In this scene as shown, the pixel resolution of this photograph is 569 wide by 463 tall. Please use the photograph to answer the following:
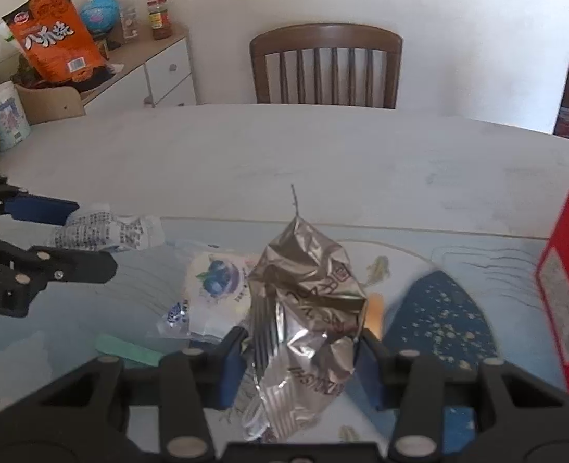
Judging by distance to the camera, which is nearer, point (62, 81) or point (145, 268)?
point (145, 268)

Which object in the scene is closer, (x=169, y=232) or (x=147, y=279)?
(x=147, y=279)

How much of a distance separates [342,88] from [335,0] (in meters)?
0.29

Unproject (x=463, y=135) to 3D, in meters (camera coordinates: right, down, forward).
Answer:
(0.268, -0.147, 0.528)

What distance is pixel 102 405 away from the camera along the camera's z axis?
0.06 meters

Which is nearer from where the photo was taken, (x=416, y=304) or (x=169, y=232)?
(x=416, y=304)

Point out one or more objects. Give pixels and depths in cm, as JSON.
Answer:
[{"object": "foil bag", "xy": [304, 306], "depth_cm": 12.7}]

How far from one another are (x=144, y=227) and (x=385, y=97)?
1087 mm

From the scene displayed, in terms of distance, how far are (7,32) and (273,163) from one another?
72.4 cm

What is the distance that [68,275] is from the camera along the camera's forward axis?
7.02 inches

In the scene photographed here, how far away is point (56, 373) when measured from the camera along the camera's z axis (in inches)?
10.79

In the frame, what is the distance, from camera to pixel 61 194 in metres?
0.49

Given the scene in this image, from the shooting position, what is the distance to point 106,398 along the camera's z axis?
66 mm

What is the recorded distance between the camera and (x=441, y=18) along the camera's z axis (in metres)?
0.99

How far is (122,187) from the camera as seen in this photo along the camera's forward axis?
48.0cm

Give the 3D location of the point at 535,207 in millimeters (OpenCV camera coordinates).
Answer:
(301, -32, 396)

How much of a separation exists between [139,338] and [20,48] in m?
0.77

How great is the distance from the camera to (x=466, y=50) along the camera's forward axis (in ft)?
3.42
